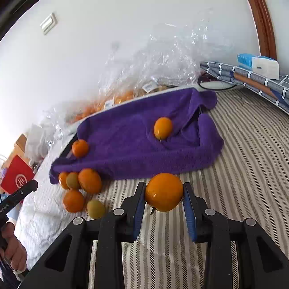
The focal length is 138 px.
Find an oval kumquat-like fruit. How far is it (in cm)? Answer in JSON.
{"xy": [162, 128], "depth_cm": 21.9}
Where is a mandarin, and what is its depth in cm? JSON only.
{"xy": [80, 148], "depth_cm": 26.5}
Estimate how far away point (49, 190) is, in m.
0.246
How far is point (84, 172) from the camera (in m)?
0.184
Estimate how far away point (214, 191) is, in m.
0.146
